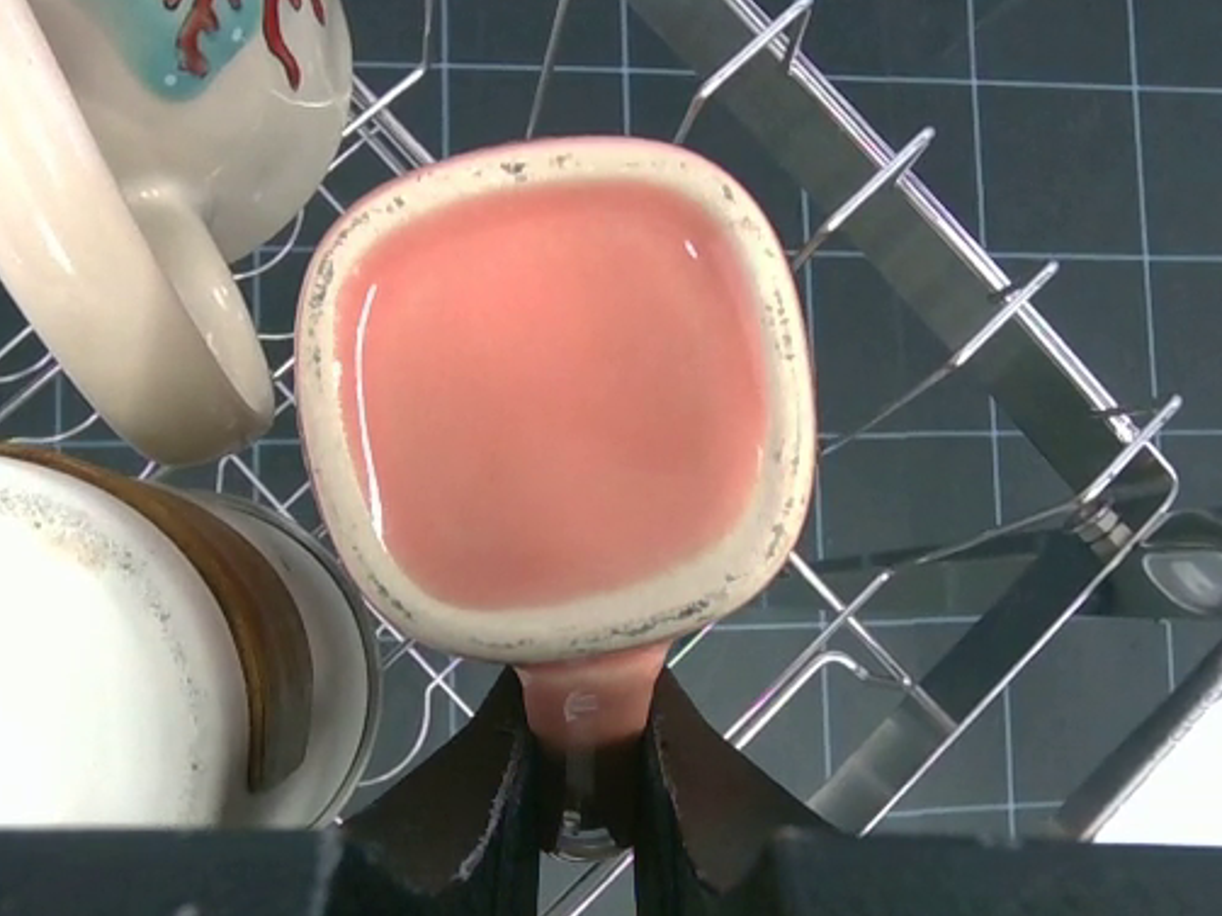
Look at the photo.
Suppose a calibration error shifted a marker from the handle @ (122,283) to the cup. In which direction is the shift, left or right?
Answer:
Right
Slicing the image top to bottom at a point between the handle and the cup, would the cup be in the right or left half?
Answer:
Right
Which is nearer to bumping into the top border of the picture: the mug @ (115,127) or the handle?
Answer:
The mug
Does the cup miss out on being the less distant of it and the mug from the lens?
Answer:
No
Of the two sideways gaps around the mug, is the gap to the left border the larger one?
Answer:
No
